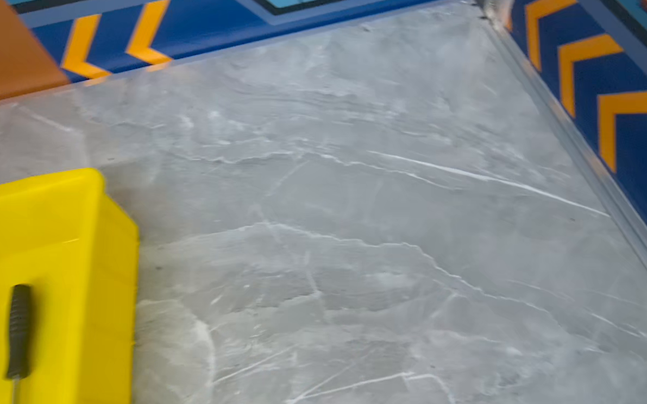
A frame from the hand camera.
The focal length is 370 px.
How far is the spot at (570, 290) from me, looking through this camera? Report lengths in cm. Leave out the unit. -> 27.8
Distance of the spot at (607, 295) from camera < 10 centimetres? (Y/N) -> N
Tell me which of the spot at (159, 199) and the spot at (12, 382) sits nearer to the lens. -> spot at (12, 382)
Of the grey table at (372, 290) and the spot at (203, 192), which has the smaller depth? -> grey table at (372, 290)
